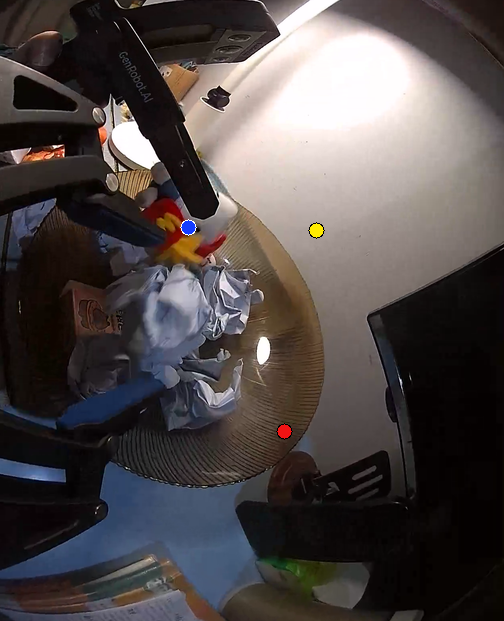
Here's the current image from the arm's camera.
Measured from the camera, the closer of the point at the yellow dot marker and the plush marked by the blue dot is the plush marked by the blue dot.
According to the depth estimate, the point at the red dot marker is 18.2 cm from the camera.
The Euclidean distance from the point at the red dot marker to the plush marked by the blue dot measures 17.7 cm.
